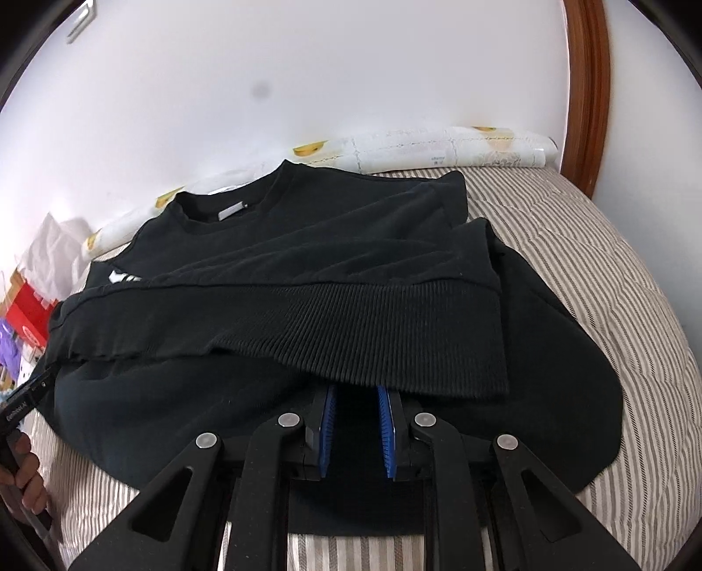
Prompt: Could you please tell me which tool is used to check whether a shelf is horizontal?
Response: A spirit level

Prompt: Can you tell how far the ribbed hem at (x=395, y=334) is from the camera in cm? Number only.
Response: 12.9

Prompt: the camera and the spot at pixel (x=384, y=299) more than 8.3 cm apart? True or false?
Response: True

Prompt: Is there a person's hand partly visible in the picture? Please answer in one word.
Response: Yes

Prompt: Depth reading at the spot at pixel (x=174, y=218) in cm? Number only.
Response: 29.7

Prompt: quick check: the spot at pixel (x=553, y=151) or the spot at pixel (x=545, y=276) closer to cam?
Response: spot at pixel (x=545, y=276)

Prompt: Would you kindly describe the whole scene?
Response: A black garment lies partly folded on a striped fabric surface, with a pale wall and a long white roll behind it. Dark gripper jaws with blue inner pads reach in from the bottom. At the left edge there are some colourful items and part of a hand near another dark gripper.

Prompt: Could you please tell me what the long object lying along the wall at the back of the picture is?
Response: It is a long white roll of sheet material with yellow and printed markings.

